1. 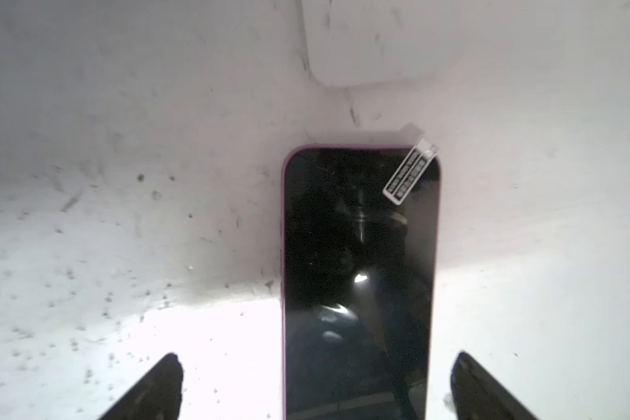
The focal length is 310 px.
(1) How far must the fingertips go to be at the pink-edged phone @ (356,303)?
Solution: ~50 mm
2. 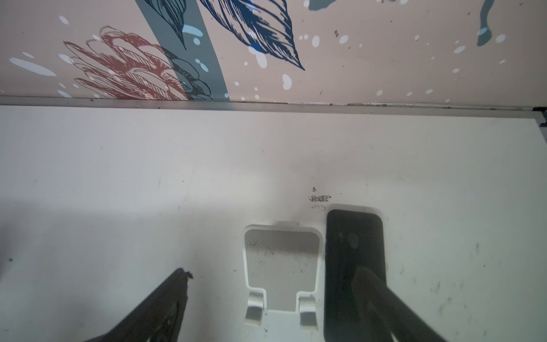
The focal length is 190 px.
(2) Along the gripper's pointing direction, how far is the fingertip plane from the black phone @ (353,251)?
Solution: ~110 mm
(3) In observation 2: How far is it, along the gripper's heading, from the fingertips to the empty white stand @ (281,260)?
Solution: ~50 mm
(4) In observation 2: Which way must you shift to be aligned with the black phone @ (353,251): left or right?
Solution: Right
